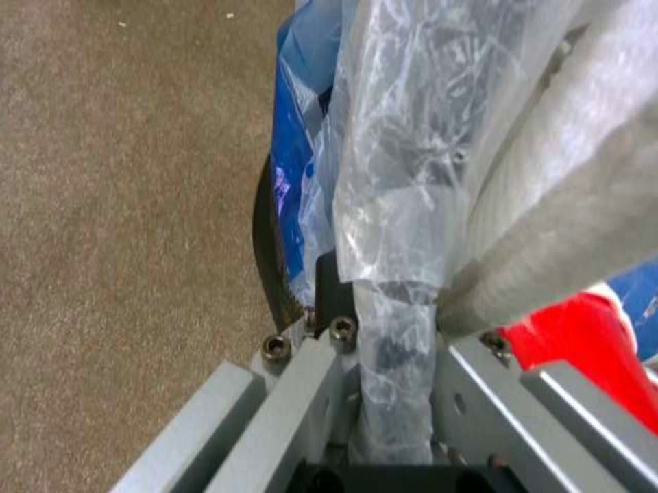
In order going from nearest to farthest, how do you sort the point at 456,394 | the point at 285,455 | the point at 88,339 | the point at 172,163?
the point at 285,455 → the point at 456,394 → the point at 88,339 → the point at 172,163

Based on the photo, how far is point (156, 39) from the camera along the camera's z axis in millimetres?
428

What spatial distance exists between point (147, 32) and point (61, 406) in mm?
341

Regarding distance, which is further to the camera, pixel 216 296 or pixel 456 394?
pixel 216 296

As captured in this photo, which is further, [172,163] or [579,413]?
[172,163]

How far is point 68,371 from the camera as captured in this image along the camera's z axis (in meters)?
0.305

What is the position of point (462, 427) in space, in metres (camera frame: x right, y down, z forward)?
(0.034, 0.034, 0.085)

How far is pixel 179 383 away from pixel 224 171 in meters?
0.197

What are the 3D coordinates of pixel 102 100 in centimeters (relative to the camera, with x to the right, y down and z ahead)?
(-26.0, -12.8, 37.9)

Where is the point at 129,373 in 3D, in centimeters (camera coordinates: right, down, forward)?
(-19.5, 9.2, 32.4)

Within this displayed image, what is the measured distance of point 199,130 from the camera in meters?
0.423

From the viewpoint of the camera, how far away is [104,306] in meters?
0.330

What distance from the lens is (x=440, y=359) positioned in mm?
91

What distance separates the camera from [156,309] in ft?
1.146

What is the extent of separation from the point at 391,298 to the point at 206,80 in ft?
1.446

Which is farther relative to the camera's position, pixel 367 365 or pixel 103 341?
pixel 103 341

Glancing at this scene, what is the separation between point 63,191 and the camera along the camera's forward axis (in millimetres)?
341

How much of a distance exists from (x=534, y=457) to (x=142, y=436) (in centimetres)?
34.8

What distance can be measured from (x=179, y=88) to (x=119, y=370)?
26.4cm

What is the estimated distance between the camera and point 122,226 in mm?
355

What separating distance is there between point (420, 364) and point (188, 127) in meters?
0.409

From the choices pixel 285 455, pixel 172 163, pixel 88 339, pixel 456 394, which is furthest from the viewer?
pixel 172 163

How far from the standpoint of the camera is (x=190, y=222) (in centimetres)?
38.8
